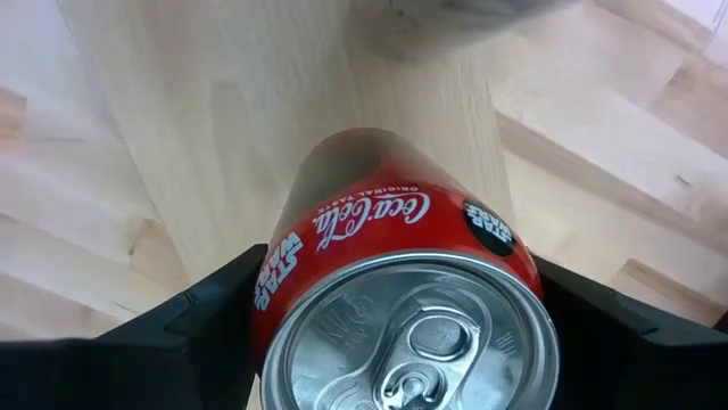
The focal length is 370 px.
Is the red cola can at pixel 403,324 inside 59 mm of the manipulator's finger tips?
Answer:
Yes.
